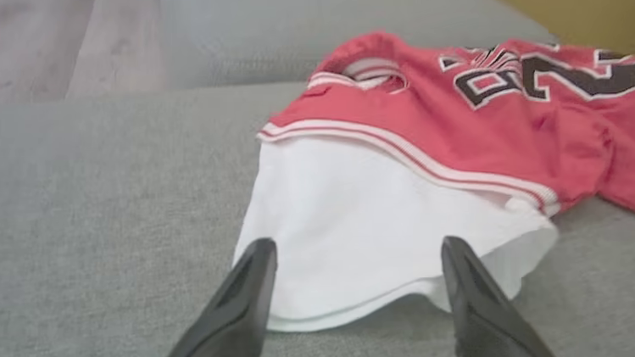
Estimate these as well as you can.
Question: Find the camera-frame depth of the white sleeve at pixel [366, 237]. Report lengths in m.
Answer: 0.170

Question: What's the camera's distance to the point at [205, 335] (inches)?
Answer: 2.9

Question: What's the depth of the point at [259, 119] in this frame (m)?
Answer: 0.267

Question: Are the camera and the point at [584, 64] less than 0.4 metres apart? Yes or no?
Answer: yes

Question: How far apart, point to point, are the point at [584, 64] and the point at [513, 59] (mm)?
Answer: 61

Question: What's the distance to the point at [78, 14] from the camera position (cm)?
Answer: 156.6

